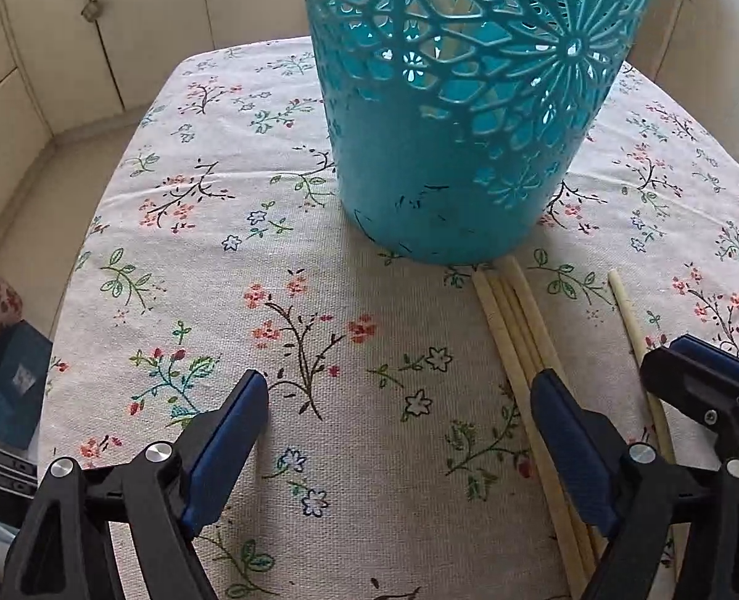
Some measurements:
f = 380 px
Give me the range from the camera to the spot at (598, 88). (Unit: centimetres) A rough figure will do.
9
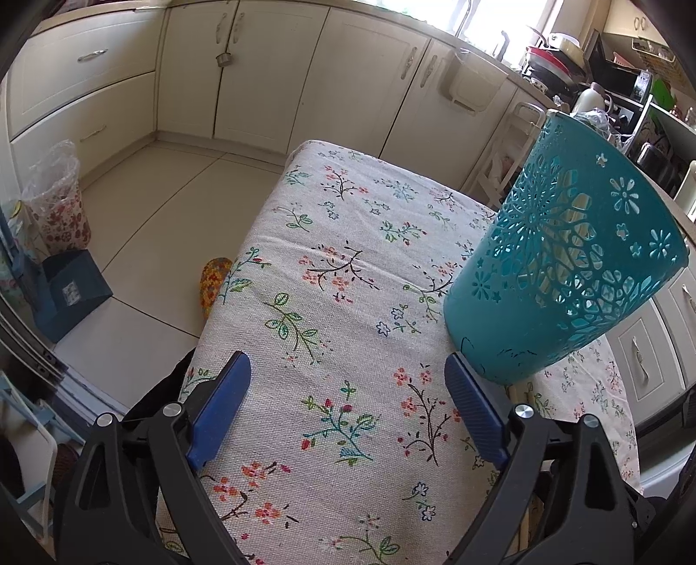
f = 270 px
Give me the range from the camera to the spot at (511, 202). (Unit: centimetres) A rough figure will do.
13
